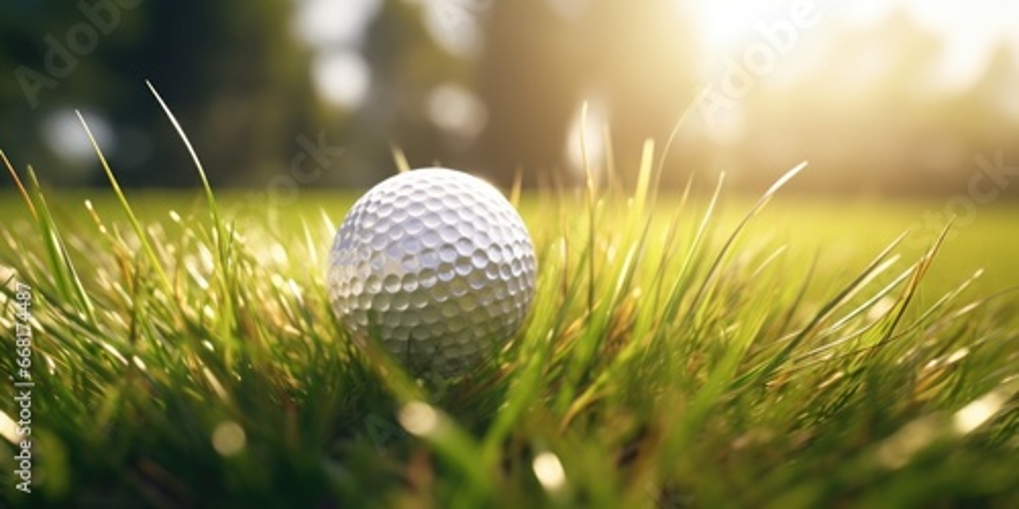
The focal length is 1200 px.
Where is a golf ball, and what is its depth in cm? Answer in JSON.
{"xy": [433, 269], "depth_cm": 24.6}
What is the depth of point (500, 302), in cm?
24.8
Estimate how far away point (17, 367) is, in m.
0.23
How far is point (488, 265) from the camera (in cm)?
24.8
